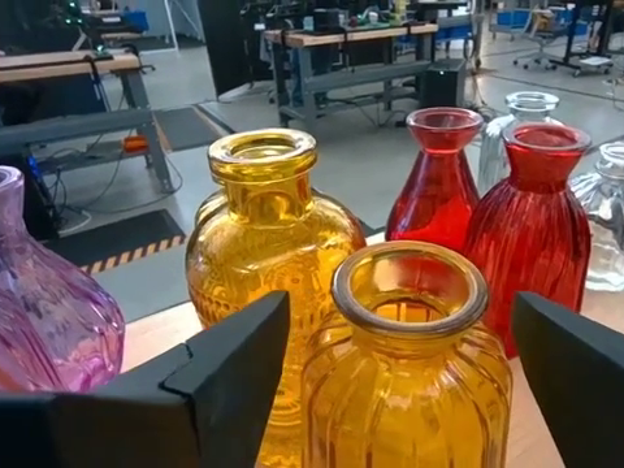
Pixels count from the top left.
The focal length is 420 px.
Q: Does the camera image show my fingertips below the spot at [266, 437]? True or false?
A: false
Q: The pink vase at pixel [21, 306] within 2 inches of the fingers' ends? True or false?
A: false
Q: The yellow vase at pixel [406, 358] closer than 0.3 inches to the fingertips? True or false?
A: false
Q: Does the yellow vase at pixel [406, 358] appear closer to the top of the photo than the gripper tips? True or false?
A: false
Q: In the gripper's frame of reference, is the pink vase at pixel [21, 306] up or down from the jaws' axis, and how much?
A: down by 0.9 inches
